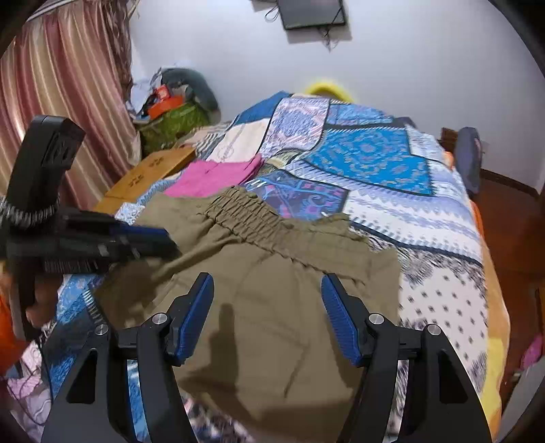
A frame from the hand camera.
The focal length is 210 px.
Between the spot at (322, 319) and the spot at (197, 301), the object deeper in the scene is the spot at (322, 319).
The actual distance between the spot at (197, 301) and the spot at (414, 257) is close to 24 centimetres.
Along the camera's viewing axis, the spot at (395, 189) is 29 centimetres out.
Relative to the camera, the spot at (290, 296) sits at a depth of 16 centimetres.
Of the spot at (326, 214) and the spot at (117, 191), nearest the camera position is the spot at (326, 214).
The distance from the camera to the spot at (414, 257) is 20 centimetres.
